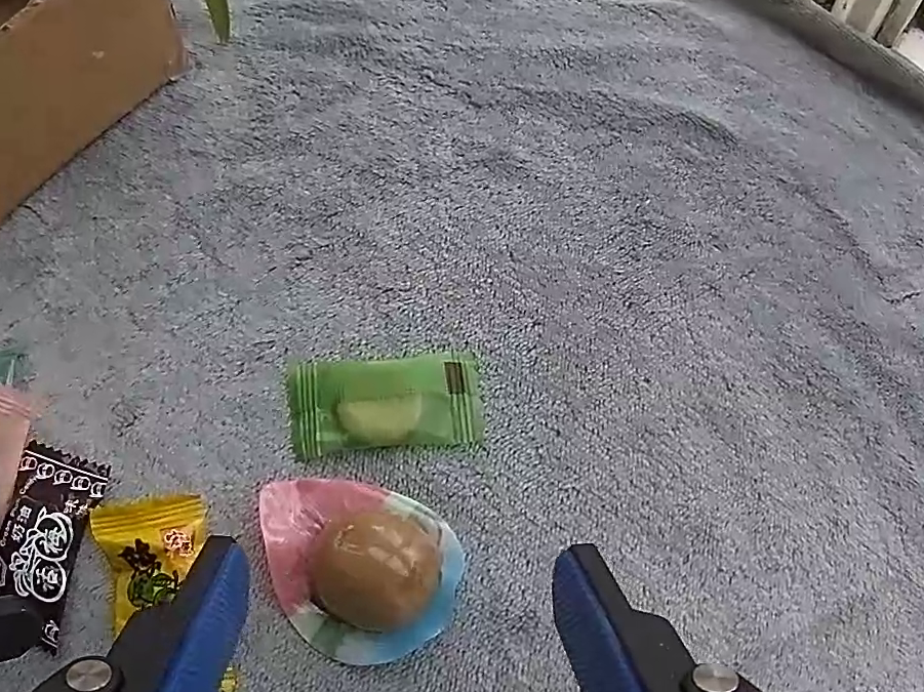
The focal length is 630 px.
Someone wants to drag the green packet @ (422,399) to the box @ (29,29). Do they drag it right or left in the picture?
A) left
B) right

A

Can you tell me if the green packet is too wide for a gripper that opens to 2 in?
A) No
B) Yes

A

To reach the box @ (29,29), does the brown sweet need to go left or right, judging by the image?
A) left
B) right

A

